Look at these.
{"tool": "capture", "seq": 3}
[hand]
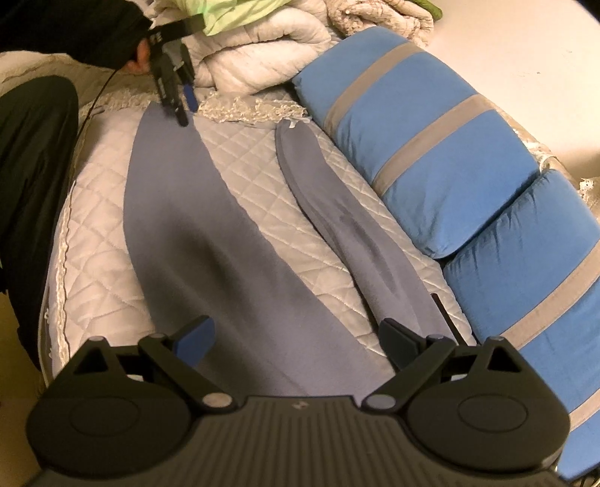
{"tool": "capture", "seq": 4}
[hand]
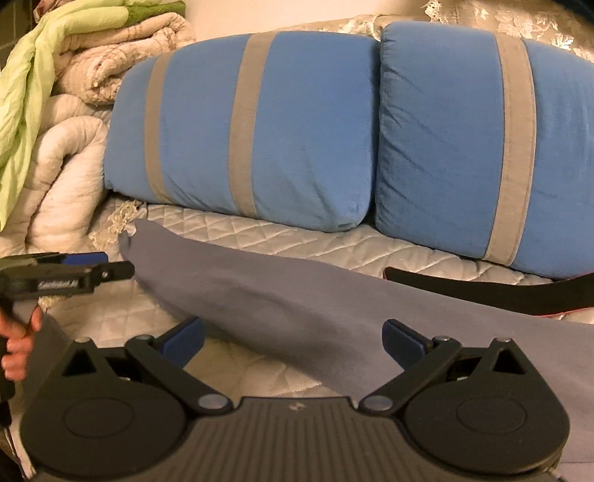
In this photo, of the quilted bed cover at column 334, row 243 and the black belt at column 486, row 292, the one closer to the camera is the black belt.
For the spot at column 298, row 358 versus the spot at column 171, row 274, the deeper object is the spot at column 171, row 274.
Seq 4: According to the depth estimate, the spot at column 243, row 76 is 38.8 centimeters from the camera.
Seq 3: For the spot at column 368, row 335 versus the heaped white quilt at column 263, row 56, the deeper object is the heaped white quilt at column 263, row 56.
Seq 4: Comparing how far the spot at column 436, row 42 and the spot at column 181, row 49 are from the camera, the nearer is the spot at column 436, row 42.
